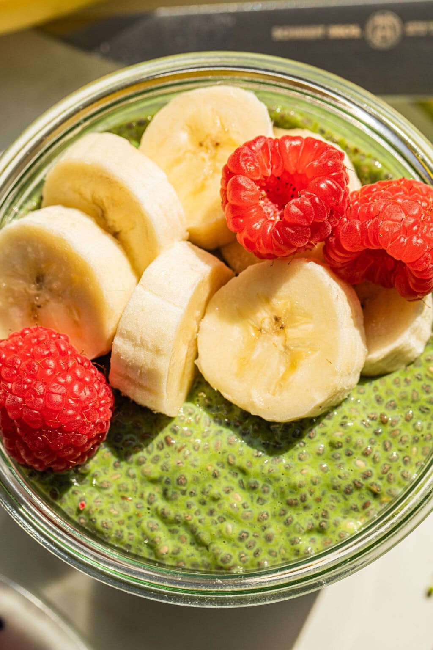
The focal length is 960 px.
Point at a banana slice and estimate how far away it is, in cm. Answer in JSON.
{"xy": [164, 327], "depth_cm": 16.4}
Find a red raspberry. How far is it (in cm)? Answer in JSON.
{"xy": [283, 194], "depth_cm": 16.9}
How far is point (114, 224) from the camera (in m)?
0.176
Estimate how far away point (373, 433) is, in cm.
17.3
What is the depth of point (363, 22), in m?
0.218
